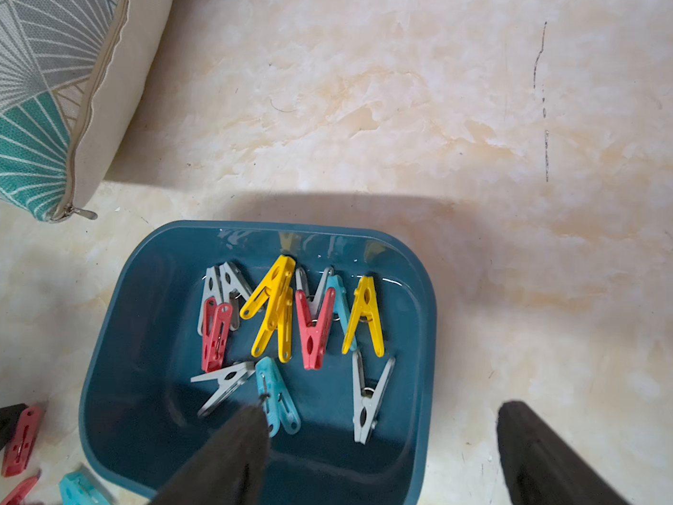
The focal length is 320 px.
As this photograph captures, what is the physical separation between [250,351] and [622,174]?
0.32m

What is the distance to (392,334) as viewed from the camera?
0.782 feet

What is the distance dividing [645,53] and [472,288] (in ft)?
0.74

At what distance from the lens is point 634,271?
19.2 centimetres

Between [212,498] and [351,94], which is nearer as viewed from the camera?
[212,498]

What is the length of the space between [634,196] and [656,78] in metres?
0.10

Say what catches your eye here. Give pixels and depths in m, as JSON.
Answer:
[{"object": "storage box", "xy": [151, 411], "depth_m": 0.277}]

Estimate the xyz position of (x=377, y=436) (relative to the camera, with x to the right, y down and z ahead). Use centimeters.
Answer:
(3.0, 12.0, 22.5)

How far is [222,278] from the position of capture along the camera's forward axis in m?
0.30

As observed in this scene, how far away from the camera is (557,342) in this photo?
19.9 cm

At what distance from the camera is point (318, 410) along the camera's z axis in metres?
0.25

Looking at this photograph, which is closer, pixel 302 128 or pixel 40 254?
pixel 302 128

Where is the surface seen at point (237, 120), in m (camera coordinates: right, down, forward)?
(-0.107, -0.137, 0.372)

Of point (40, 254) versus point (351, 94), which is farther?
point (40, 254)

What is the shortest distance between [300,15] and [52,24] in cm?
22.8

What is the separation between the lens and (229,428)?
8.4 centimetres

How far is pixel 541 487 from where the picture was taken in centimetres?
6.8

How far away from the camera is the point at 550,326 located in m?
0.20
